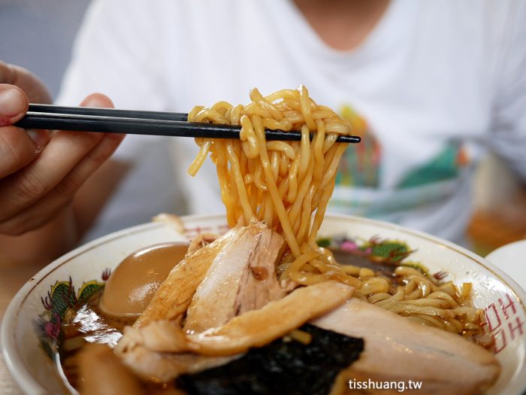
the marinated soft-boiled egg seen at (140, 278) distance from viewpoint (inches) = 12.0
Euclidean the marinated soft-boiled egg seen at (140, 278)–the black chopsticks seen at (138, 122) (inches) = 2.7
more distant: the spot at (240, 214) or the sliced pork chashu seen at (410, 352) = spot at (240, 214)
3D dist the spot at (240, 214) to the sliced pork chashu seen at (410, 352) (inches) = 3.9
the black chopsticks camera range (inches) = 11.2
